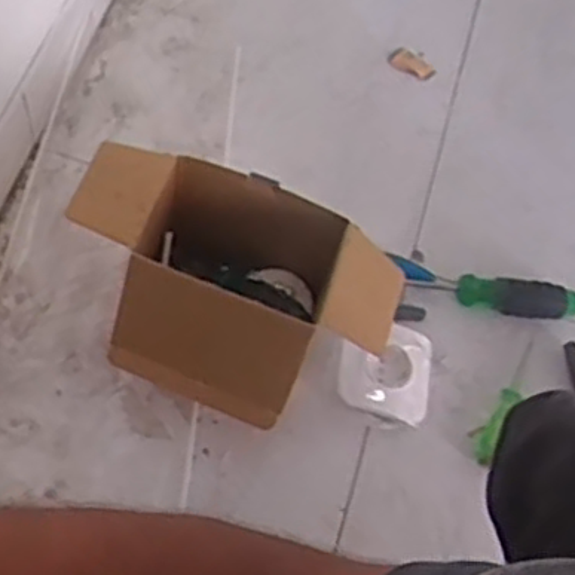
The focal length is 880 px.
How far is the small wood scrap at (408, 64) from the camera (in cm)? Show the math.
Opposite edges: (389, 53), (435, 73)
Physical span ≈ 5.5 cm
Apparent span = √((435 - 389)² + (73 - 53)²) = 50 px
Distance from the camera = focal length · physical span / apparent span = 880 · 5.5 / 50 = 96.8 cm
